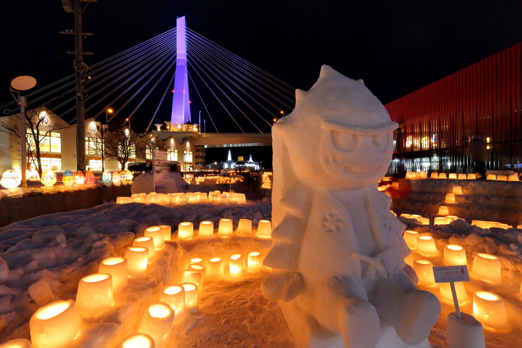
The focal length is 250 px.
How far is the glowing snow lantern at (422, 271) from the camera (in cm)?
231.6
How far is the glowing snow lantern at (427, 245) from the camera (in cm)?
272.3
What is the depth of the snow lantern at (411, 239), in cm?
290.0
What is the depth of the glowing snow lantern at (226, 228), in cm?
317.4
